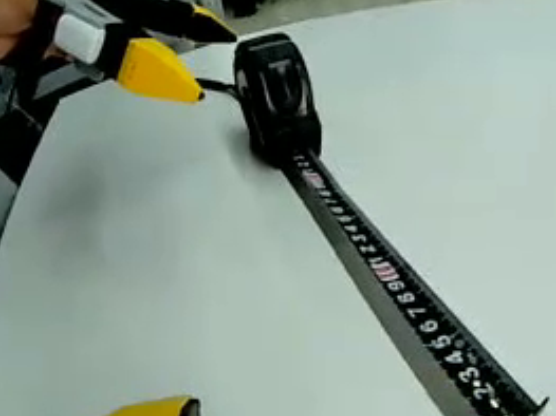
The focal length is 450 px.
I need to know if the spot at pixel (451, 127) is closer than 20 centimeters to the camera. no
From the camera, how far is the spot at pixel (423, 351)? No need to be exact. about 17 centimeters
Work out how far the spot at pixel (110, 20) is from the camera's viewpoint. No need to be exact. about 21 centimeters
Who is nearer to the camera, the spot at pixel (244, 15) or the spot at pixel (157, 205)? the spot at pixel (157, 205)
